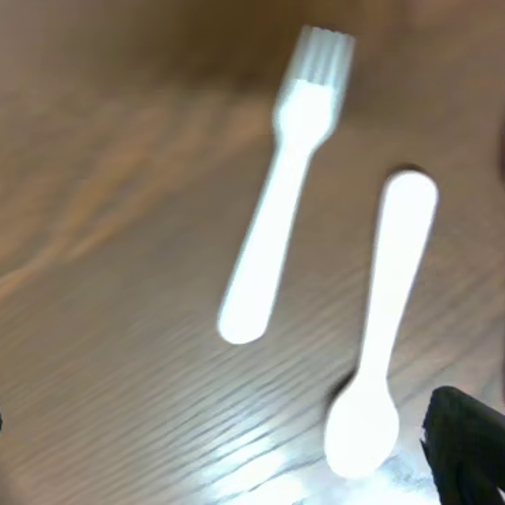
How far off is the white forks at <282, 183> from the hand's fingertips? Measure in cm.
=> about 16.4 cm
